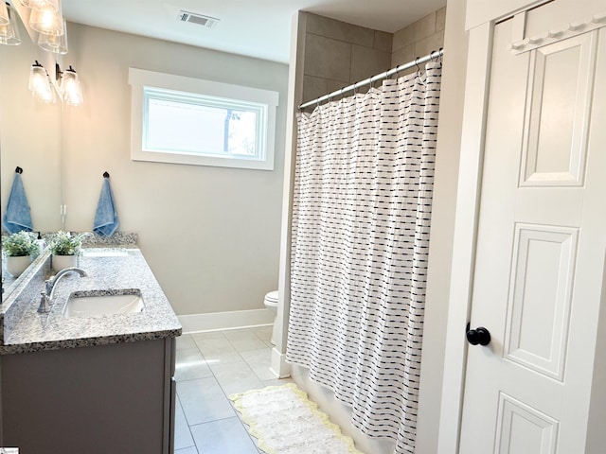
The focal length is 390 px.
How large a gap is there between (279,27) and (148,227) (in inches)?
74.9

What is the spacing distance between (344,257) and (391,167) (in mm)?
588

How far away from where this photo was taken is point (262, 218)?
12.3 feet

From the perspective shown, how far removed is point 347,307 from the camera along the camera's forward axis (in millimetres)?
2080

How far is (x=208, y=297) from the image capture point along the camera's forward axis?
11.9 feet

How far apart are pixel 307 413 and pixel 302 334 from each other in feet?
1.53

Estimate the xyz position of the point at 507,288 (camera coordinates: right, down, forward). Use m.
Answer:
(0.64, 0.19, 1.24)

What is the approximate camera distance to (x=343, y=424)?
2.23 m

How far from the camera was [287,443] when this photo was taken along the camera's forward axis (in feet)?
6.89

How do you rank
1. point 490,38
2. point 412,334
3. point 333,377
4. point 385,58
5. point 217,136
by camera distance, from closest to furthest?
point 490,38 → point 412,334 → point 333,377 → point 385,58 → point 217,136

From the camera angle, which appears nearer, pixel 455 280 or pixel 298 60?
pixel 455 280

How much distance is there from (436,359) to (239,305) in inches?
100.0

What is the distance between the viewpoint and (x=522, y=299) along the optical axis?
3.97 ft

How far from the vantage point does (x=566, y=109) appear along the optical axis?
43.2 inches

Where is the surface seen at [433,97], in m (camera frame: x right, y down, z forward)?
(0.52, -0.52, 1.57)

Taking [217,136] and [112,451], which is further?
[217,136]

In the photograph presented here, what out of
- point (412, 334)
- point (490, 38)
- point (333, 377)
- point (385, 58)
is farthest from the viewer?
point (385, 58)

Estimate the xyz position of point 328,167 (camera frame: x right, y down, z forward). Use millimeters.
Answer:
(147, -348, 2314)

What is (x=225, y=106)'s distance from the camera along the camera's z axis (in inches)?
141

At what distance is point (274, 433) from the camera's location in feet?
7.14

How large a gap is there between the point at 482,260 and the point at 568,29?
27.8 inches

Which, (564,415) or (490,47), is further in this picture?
(490,47)

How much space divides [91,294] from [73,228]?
1.44 m
